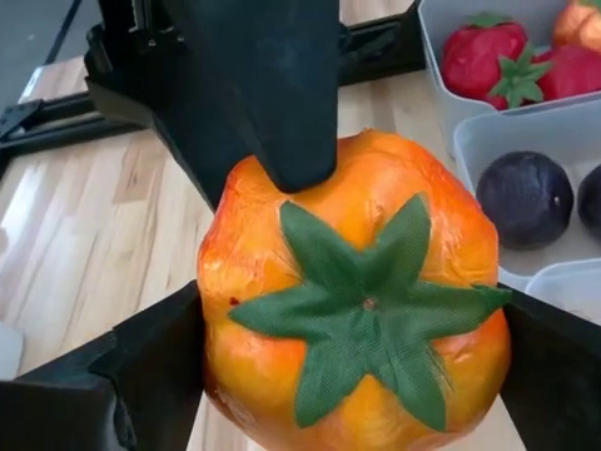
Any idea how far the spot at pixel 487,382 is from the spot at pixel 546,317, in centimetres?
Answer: 1.8 centimetres
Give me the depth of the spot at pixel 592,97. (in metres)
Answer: 0.266 metres
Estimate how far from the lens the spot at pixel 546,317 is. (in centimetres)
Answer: 7.9 centimetres
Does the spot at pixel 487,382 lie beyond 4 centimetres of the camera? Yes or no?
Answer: yes
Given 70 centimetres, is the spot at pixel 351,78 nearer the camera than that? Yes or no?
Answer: yes
